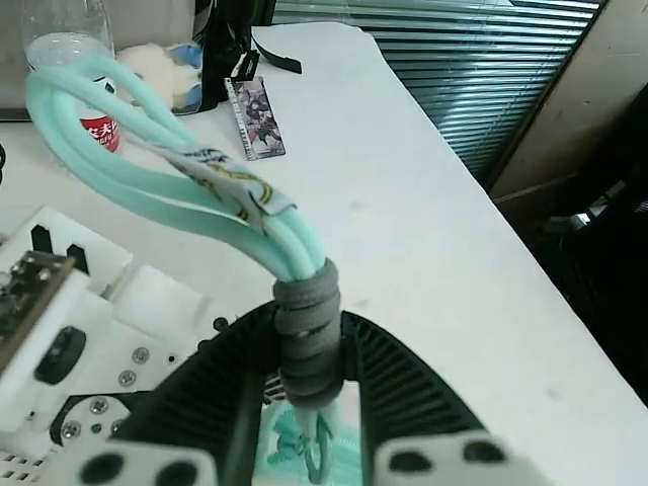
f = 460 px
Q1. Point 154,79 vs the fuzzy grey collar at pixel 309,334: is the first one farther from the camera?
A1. Yes

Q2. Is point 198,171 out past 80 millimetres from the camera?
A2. Yes

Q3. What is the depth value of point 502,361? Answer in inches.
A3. 19.4 inches

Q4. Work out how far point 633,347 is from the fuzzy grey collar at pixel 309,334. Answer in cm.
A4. 76.2 centimetres

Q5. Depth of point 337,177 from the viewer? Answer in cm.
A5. 57.2 centimetres

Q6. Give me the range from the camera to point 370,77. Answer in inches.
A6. 27.9 inches

